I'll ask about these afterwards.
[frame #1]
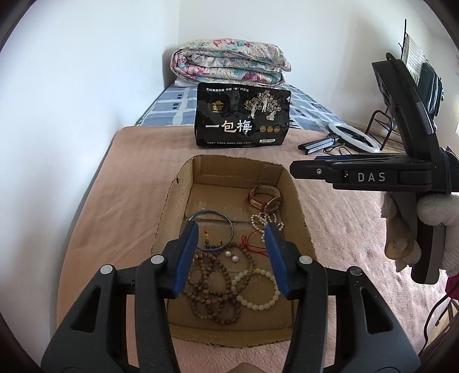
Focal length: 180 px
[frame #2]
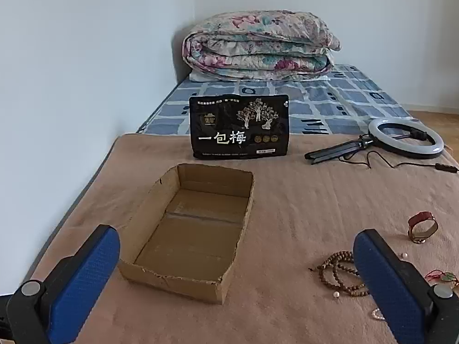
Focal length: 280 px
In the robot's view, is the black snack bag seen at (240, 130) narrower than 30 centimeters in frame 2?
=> Yes
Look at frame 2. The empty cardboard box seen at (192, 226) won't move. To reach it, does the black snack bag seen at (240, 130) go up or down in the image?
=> Down
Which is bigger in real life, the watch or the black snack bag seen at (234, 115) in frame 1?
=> The black snack bag
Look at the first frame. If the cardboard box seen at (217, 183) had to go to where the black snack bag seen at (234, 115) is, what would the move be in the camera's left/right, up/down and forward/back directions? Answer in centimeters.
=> Right by 3.3 centimeters / up by 15.1 centimeters / forward by 6.6 centimeters
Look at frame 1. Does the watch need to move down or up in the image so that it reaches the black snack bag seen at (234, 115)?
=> Up
